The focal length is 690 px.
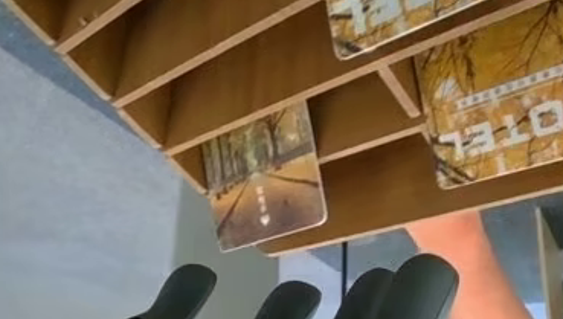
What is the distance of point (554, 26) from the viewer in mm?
163

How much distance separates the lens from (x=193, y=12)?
19.8 centimetres

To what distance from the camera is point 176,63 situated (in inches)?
7.73

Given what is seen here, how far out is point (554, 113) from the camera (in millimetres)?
162

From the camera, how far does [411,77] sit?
0.607 feet

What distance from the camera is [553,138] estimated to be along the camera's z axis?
0.531ft

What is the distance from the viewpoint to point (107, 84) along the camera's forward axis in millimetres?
213

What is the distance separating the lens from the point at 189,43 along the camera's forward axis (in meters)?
0.194

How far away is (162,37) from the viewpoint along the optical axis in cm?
20.5
